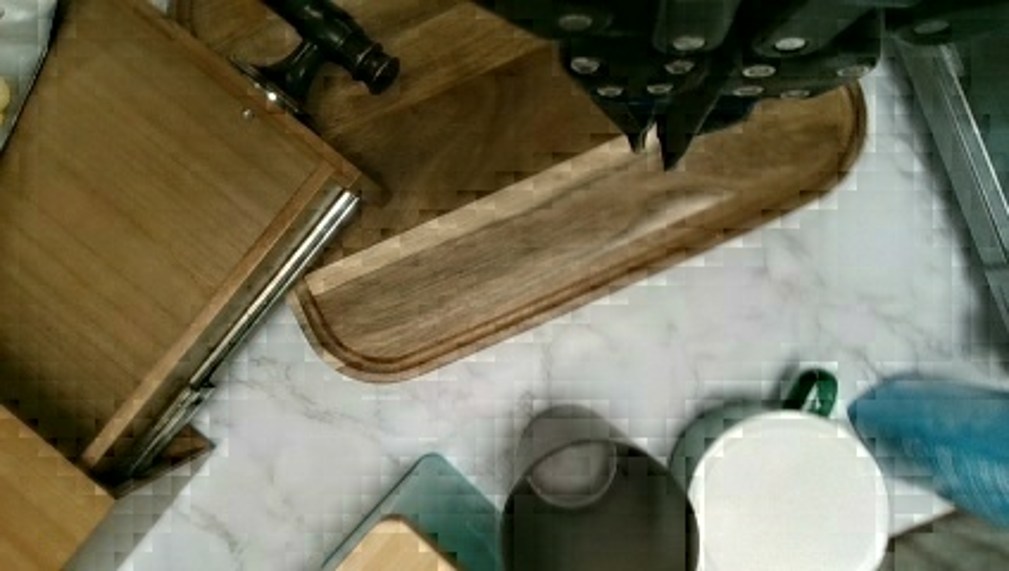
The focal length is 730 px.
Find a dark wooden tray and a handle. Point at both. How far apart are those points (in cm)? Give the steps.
Dark wooden tray: at (572, 251), depth ≈ 48.3 cm
Handle: at (331, 41), depth ≈ 40.8 cm
Difference across the image ≈ 17.9 cm
Depth difference = 48.3 - 40.8 = 7.5 cm
Total distance = sqrt(difference across the image^2 + depth difference^2) = sqrt(17.9^2 + 7.5^2) = 19.4 cm
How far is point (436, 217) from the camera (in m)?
0.482
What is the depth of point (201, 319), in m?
0.376
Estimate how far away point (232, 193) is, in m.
0.461
